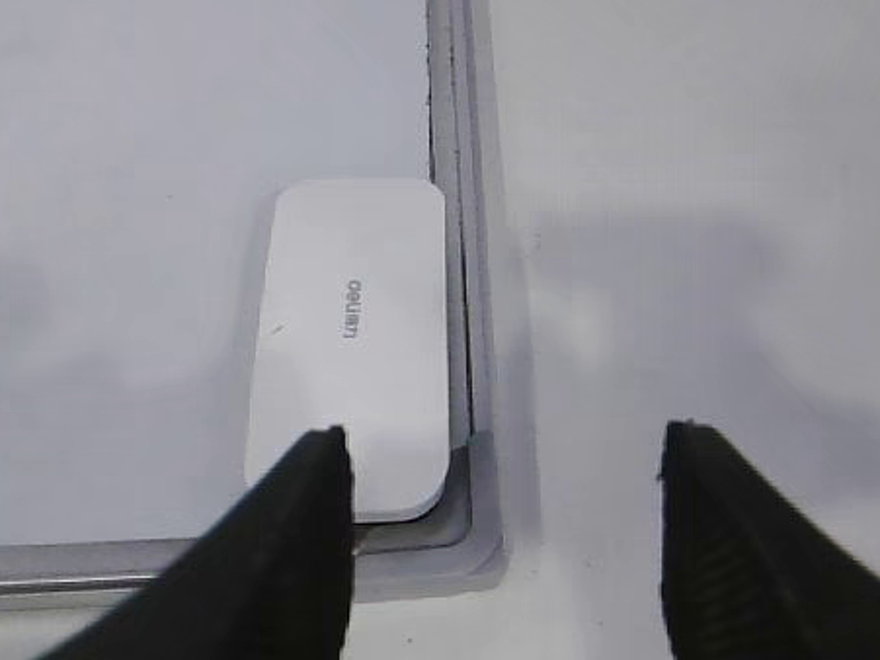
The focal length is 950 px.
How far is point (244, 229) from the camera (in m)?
0.371
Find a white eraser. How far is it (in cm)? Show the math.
Location: (350, 321)
Opposite edges: (256, 350), (445, 350)
Apparent span = 445 - 256 = 189 px
Real span ~ 5.9 cm
Depth = focal length * real span / apparent span = 950 * 5.9 / 189 = 29.7 cm
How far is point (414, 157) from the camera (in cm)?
39.6
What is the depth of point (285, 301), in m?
0.314
